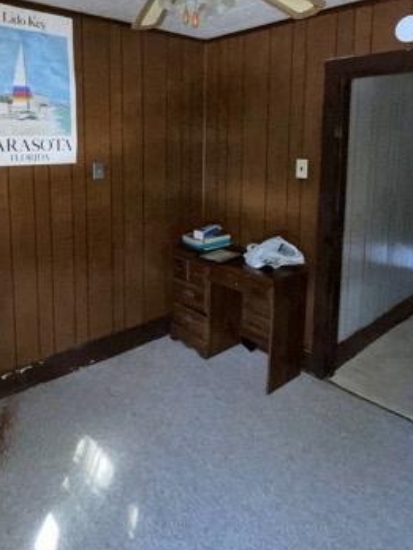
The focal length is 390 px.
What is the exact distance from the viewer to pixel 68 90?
6.97 feet

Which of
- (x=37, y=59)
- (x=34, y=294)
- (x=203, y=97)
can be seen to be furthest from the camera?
(x=203, y=97)

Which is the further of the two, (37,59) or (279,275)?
(279,275)

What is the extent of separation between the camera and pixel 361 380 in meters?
2.83

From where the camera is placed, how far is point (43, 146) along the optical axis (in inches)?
83.6

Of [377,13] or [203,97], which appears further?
[203,97]

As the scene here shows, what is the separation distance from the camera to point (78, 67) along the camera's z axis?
83.6 inches

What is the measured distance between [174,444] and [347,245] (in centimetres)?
162

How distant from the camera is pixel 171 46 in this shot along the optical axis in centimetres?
255

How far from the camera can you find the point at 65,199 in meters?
2.34

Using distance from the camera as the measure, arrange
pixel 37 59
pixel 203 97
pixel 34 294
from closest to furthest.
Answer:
pixel 37 59 → pixel 34 294 → pixel 203 97

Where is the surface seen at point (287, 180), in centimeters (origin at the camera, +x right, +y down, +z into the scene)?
(54, -67, 265)

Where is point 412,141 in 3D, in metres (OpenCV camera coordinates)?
(1.62, -1.11, 3.17)

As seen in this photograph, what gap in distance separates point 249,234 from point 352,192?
763 mm

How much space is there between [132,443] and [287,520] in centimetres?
76

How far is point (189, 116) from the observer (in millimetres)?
2830

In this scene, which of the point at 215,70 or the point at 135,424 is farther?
the point at 215,70

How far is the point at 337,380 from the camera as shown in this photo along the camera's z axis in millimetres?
2810

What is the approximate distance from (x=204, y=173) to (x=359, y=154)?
1132mm

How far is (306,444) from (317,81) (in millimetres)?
2031

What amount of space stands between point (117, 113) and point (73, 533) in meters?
2.18

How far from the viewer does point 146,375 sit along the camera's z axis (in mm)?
2701

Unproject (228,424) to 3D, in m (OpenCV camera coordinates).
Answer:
(0.09, 0.75, 2.34)
